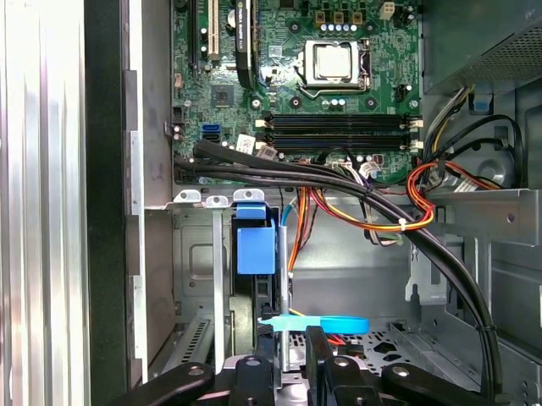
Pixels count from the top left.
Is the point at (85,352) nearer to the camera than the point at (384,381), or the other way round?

The point at (384,381).

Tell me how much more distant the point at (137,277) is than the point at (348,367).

7.1 cm.

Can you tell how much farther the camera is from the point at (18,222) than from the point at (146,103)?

8.3 cm.

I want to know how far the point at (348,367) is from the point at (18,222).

36.7 cm.

